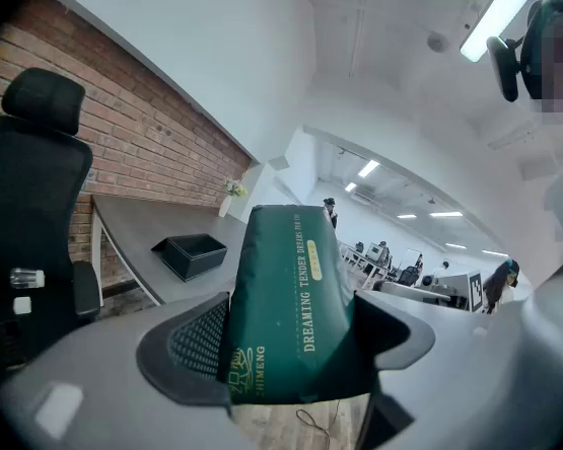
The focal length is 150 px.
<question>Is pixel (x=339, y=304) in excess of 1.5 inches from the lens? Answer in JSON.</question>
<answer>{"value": true}</answer>
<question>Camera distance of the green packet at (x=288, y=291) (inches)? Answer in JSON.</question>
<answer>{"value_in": 3.8}</answer>
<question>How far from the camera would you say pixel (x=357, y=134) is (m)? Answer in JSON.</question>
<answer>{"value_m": 1.505}</answer>
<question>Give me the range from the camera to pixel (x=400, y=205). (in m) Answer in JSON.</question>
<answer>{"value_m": 4.670}</answer>
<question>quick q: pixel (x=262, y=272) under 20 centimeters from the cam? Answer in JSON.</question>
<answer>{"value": true}</answer>
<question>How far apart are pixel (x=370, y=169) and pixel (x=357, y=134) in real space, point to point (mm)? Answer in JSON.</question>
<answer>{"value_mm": 1951}</answer>
